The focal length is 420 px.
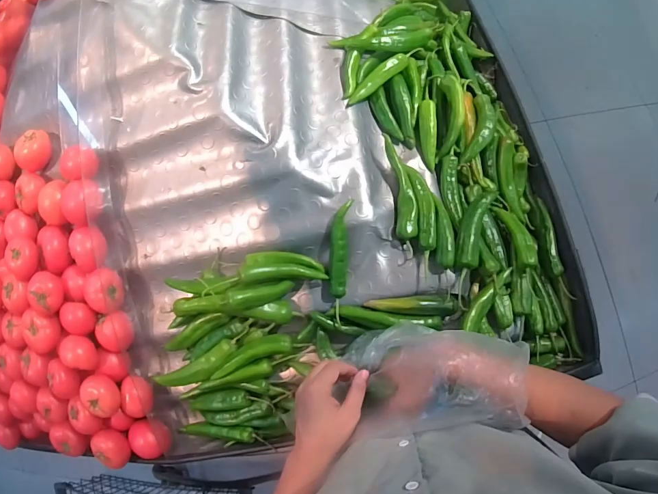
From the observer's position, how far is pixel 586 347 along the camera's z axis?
57.7 centimetres

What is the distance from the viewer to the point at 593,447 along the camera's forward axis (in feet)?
1.06

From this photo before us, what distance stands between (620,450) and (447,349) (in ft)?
0.72

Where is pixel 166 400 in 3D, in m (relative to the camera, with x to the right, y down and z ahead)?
(-0.292, 0.268, 0.668)

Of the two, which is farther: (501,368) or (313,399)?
(313,399)

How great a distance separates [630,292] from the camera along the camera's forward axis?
1423 millimetres

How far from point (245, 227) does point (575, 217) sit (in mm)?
1522

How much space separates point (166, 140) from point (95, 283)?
244 millimetres

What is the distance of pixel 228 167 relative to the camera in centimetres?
59.1

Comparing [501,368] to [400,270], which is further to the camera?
[400,270]

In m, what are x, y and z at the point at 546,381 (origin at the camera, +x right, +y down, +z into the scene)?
(0.222, 0.148, 0.386)

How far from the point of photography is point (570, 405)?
36.4 cm

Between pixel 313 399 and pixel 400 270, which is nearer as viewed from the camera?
pixel 313 399

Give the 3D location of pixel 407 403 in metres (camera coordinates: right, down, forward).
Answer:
(0.088, 0.188, 0.476)

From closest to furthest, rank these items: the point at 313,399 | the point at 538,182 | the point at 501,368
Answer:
the point at 501,368 < the point at 313,399 < the point at 538,182

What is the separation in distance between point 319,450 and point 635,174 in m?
1.80

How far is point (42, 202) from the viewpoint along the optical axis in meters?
0.56

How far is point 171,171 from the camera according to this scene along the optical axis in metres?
0.60

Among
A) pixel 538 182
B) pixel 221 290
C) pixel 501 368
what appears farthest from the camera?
pixel 538 182

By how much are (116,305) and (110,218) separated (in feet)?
0.44

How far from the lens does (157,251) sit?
623mm

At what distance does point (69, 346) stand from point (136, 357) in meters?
0.13

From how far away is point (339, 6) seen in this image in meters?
0.72
